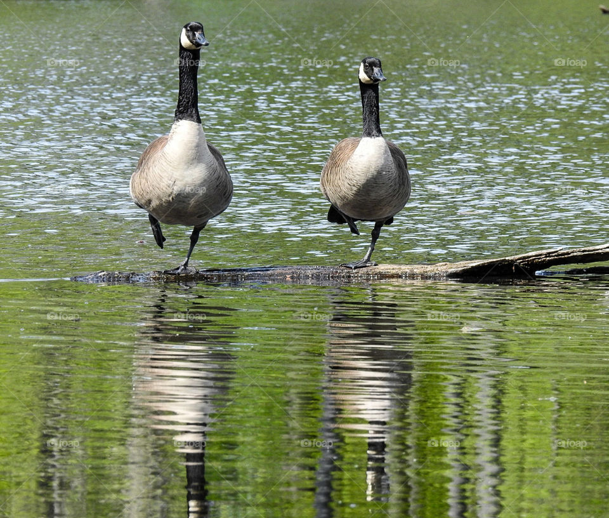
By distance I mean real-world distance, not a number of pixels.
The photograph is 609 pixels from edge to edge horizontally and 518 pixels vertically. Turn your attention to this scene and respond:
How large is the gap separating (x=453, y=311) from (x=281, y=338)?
235cm

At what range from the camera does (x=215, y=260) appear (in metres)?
15.2

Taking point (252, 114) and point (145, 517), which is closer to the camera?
point (145, 517)

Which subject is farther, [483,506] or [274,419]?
[274,419]

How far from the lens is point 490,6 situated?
243 feet

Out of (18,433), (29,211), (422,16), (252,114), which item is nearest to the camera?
(18,433)

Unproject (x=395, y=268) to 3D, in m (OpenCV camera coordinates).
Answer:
(1.15, 0.12, 13.52)

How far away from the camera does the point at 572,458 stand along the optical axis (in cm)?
768

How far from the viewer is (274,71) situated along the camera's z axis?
39625 millimetres

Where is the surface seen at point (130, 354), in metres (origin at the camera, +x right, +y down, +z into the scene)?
(-1.65, 0.91, 10.12)

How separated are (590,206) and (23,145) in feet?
42.7

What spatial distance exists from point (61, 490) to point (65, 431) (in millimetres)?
1017

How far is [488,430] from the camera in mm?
8148

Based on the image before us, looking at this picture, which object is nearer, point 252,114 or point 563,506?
point 563,506

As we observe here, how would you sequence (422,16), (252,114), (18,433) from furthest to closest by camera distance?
(422,16), (252,114), (18,433)

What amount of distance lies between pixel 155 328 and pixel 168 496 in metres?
4.44

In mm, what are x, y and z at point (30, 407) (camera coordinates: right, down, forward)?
(-2189, 1182, 8516)

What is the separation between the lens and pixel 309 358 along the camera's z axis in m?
10.2

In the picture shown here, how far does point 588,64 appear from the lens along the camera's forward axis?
137 ft

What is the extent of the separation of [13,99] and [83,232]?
652 inches

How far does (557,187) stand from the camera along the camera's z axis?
20.6 m

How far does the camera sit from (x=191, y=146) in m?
12.2

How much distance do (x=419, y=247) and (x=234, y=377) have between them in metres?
7.23
